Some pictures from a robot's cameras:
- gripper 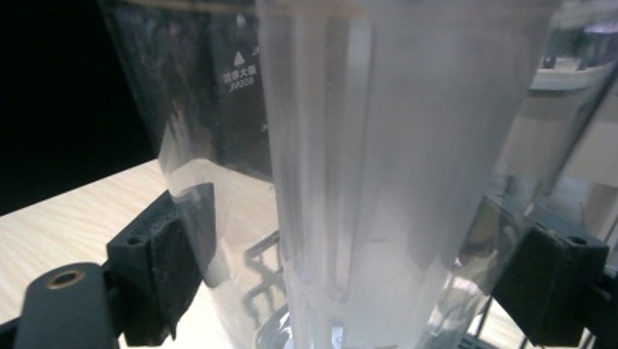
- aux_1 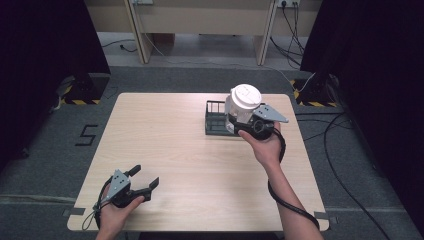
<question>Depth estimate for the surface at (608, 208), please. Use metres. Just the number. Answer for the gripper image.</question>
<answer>1.180</answer>
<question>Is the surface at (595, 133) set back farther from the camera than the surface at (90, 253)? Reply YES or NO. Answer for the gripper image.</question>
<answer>YES</answer>
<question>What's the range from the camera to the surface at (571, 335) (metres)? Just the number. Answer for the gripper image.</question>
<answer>0.070</answer>
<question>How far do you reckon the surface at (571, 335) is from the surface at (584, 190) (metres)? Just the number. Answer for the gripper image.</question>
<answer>1.622</answer>
